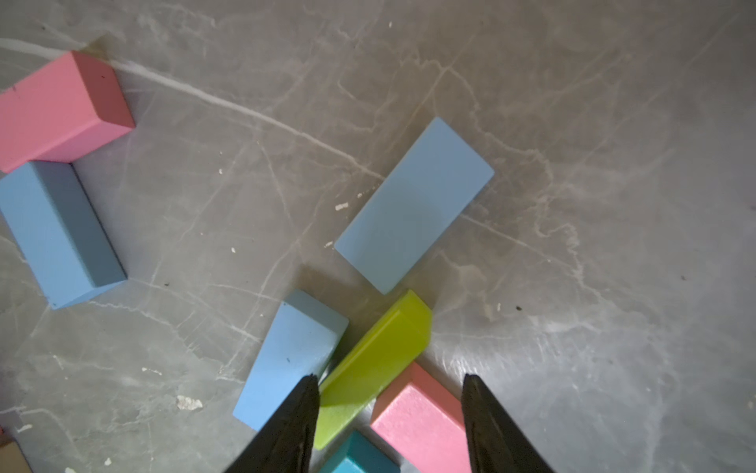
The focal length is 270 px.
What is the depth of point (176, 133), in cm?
12.5
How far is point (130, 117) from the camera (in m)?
0.125
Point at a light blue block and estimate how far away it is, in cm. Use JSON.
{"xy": [69, 270], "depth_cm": 12.4}
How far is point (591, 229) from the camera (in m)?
0.107
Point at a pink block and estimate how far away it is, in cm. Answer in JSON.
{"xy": [418, 421], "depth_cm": 11.1}
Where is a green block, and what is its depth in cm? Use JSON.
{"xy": [397, 339], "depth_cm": 10.0}
